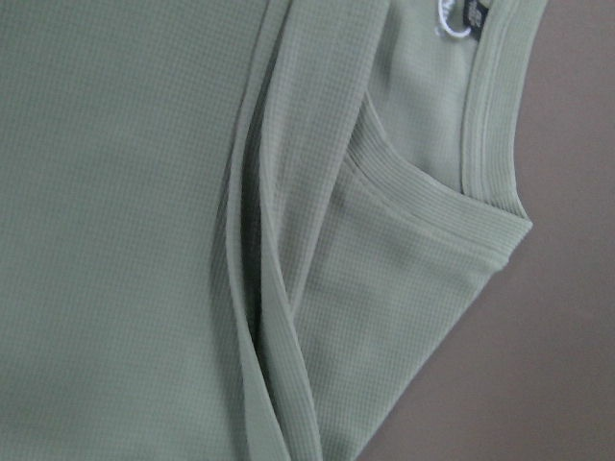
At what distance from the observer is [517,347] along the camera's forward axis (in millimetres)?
215

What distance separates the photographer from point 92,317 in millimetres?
178

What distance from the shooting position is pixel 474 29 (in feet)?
0.631

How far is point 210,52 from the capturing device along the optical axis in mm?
175

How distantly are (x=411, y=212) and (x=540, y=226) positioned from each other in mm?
66

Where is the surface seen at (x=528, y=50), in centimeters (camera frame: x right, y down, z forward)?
(9.8, -7.9, 19.7)

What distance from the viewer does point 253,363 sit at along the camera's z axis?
0.186 m

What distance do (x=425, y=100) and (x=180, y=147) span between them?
105 mm

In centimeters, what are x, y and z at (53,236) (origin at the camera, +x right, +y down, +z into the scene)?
(-9.9, 0.3, 17.2)

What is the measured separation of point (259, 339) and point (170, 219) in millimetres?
62

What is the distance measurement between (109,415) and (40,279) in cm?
6.2

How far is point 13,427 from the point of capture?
0.581 ft

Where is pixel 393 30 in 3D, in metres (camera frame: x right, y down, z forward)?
(0.036, -0.084, 0.187)

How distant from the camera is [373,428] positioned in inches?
8.05

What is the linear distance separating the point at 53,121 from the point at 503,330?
0.214 metres

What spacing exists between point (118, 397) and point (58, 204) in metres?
0.082

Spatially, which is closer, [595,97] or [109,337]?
[109,337]

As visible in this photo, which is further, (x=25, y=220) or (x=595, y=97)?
(x=595, y=97)

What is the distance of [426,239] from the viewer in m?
0.200

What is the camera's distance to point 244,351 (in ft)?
0.611
